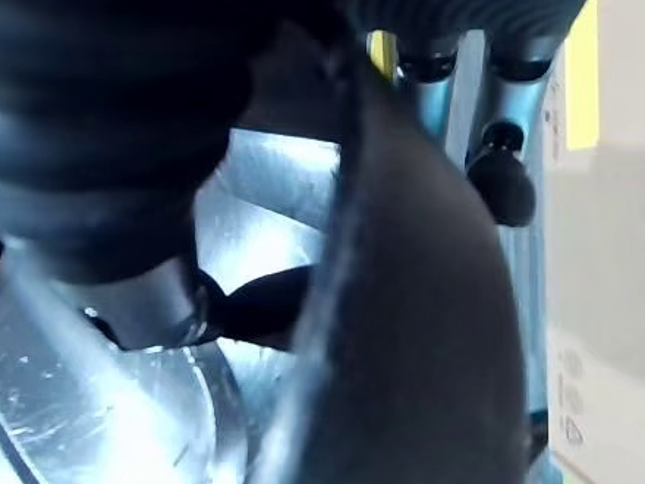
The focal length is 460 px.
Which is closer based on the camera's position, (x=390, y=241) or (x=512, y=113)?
(x=390, y=241)

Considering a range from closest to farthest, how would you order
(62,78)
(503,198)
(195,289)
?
(62,78) < (195,289) < (503,198)

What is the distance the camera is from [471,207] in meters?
0.076

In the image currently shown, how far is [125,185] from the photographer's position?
0.062 m

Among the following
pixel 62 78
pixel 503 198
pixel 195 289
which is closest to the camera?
pixel 62 78

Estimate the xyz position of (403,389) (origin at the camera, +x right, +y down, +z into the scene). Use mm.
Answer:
(11, 19, 61)

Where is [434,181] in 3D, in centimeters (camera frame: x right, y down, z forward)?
(1.8, -1.0, 7.2)

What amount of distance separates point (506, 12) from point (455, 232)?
2.01 inches

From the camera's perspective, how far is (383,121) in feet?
0.225

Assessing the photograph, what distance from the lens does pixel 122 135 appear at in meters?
0.057

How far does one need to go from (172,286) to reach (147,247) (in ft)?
0.047

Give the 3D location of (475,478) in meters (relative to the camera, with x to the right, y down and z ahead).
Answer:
(0.022, 0.033, 0.065)

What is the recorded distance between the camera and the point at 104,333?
0.358 ft

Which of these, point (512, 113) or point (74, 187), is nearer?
point (74, 187)

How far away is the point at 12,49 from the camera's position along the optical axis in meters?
0.048

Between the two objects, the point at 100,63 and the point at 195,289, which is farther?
the point at 195,289

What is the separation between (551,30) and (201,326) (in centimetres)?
10.1

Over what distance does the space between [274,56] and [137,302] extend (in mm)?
50

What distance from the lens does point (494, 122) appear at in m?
0.129

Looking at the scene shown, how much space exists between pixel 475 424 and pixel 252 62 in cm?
6.1

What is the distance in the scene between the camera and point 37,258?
7.2 cm

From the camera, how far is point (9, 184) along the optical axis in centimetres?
5.9

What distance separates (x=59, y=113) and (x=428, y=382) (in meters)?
0.056
